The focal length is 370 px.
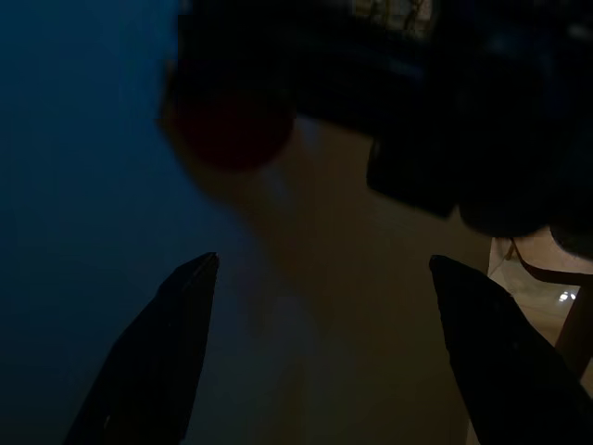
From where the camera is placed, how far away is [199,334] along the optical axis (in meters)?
0.09

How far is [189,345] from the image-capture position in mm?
81

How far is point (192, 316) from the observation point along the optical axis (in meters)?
0.08

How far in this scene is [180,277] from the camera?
90 millimetres

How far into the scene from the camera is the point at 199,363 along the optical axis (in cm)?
9.1

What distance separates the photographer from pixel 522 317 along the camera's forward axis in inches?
2.93

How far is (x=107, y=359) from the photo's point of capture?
0.07 metres
